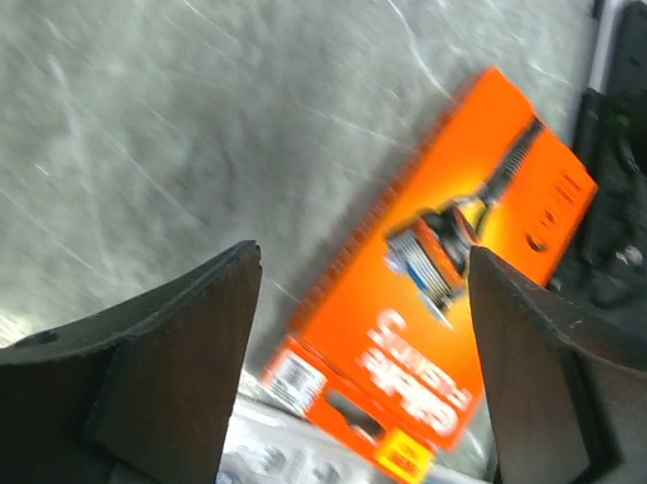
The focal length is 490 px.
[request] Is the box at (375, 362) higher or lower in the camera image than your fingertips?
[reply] lower
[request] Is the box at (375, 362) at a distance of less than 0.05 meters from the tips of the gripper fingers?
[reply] no
